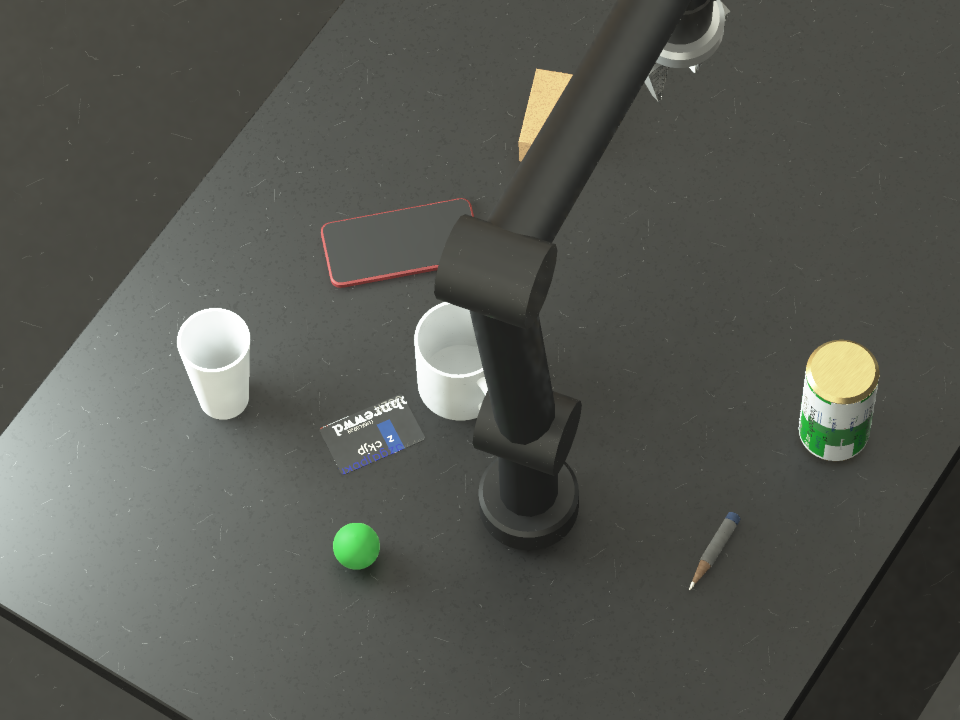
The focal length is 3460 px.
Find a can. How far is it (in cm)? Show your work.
Position in the image: (838, 400)
Endpoints: (803, 395), (874, 405)
Span in pixels = √((874 - 803)² + (405 - 395)²) = 72 px
True span ≈ 6.4 cm
Distance from the camera = focal length × true span / span in pixels = 3460 × 6.4 / 72 = 307.6 cm
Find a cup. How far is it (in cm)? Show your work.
Position in the image: (217, 360)
Endpoints: (184, 364), (248, 364)
Span in pixels = 248 - 184 = 64 px
True span ≈ 5.9 cm
Distance from the camera = focal length × true span / span in pixels = 3460 × 5.9 / 64 = 319.0 cm
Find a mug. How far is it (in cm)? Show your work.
Position in the image: (449, 363)
Endpoints: (434, 307), (460, 420)
Span in pixels = √((460 - 434)² + (420 - 307)²) = 116 px
True span ≈ 11.0 cm
Distance from the camera = focal length × true span / span in pixels = 3460 × 11.0 / 116 = 328.1 cm
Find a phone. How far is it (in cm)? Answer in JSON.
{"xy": [390, 242], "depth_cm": 332.3}
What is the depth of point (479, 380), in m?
3.17
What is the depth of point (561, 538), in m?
3.17
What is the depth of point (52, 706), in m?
4.02
